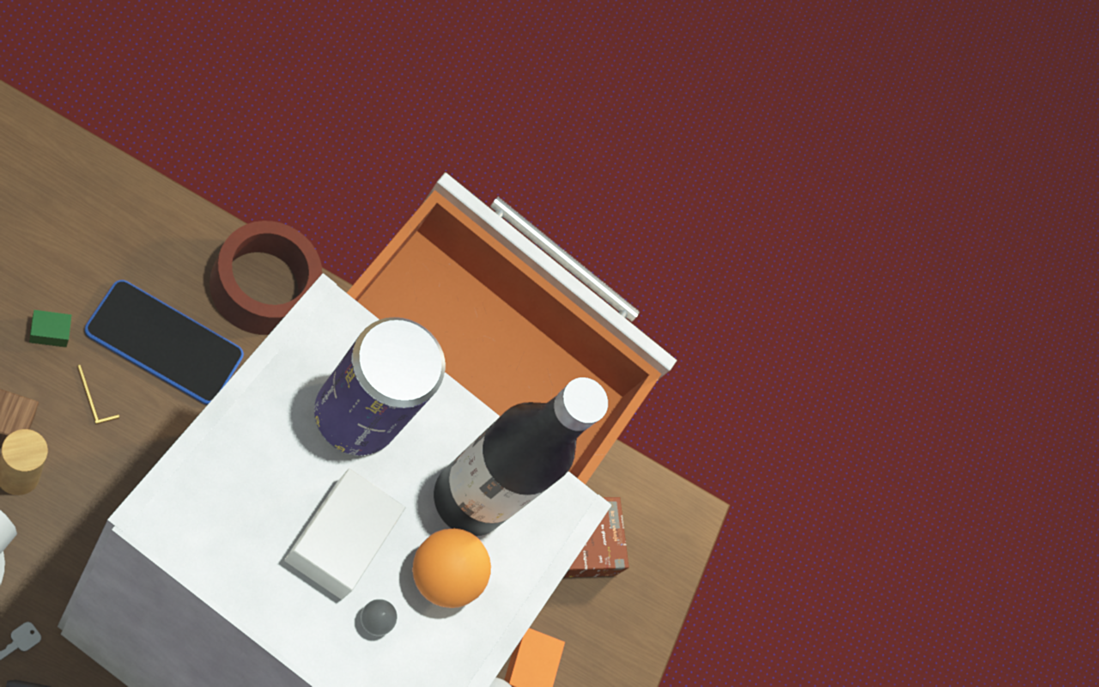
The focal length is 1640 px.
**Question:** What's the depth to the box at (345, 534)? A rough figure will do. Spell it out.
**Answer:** four feet

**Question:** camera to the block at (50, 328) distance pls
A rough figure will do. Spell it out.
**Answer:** five feet

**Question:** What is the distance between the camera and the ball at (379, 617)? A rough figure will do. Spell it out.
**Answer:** four feet

